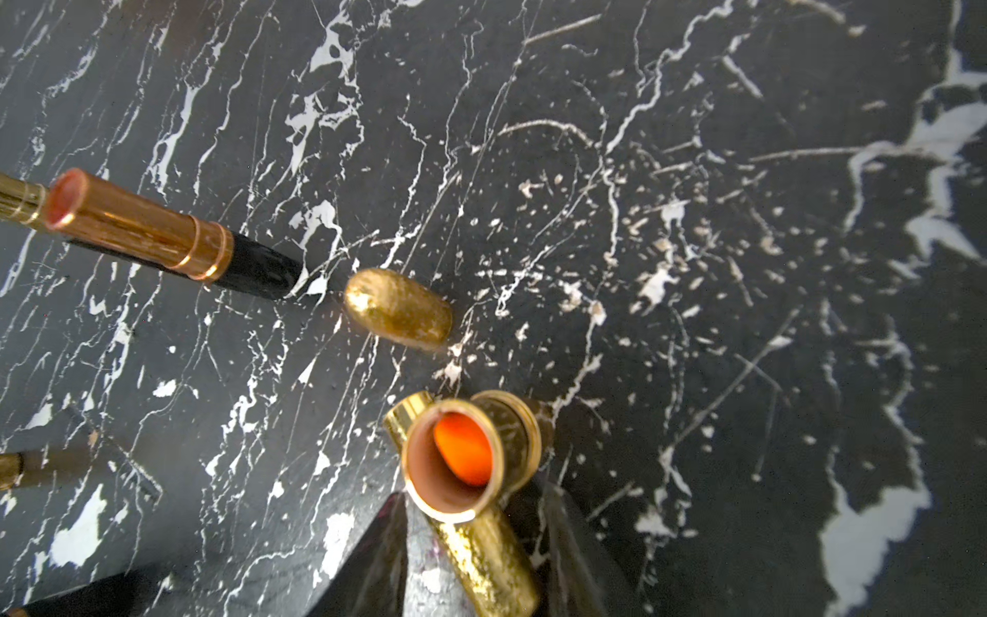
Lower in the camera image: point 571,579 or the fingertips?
point 571,579

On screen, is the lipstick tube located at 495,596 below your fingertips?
yes

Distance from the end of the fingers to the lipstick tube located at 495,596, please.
1.9 centimetres

